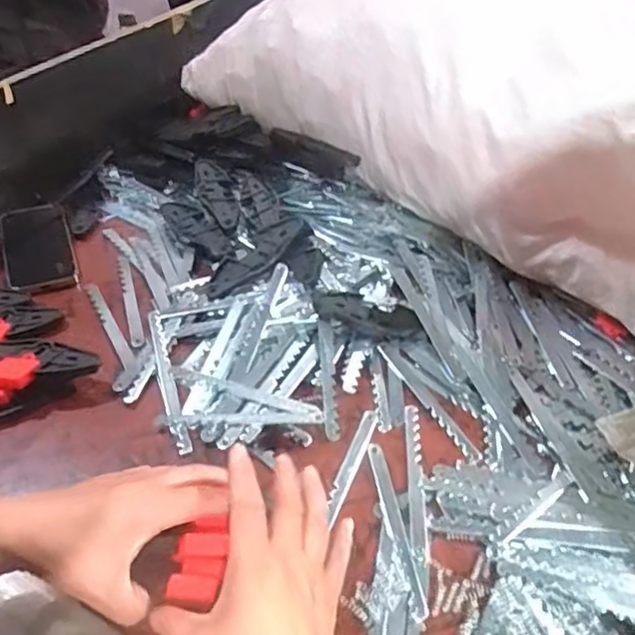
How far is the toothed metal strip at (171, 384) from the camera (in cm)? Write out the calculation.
Edge pixels: (150, 312), (185, 455)
Actual size ≈ 13.6 cm
Size in the image = √((185 - 150)² + (455 - 312)²) = 147 px
Focal length ≈ 640 px
Distance from the camera = focal length × actual size / size in the image = 640 × 13.6 / 147 = 59.2 cm
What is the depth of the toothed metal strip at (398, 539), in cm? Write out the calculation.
Edge pixels: (371, 445), (423, 620)
Actual size ≈ 14.2 cm
Size in the image = √((423 - 371)² + (620 - 445)²) = 183 px
Distance from the camera = focal length × actual size / size in the image = 640 × 14.2 / 183 = 49.7 cm
